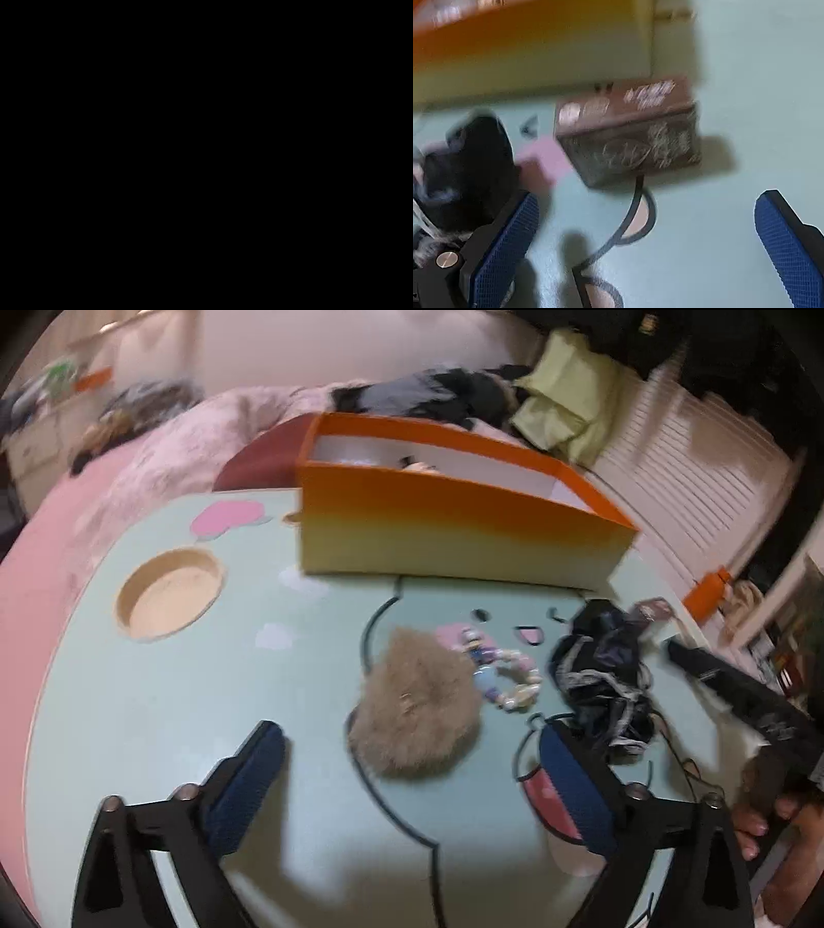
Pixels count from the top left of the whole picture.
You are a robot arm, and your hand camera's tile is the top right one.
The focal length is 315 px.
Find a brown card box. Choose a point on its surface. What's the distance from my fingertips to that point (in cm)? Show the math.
Where the fingertips would meet: at (646, 197), depth ~ 12.9 cm
Brown card box: at (631, 131), depth ~ 11.5 cm
Ahead = object depth - fingertip depth = 11.5 - 12.9 = -1.4 cm
Right of the fingertips ~ -0.6 cm
Down from the fingertips ~ -2.9 cm
Straight-line distance = sqrt(ahead**2 + right**2 + down**2) = sqrt((-1.4)**2 + (-0.6)**2 + (-2.9)**2) = 3.3 cm
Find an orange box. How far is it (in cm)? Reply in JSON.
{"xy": [524, 44], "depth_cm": 16.0}
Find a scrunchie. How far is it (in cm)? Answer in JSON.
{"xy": [468, 172], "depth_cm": 11.0}
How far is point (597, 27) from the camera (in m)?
0.153
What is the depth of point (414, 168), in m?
0.148
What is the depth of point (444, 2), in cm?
27.0
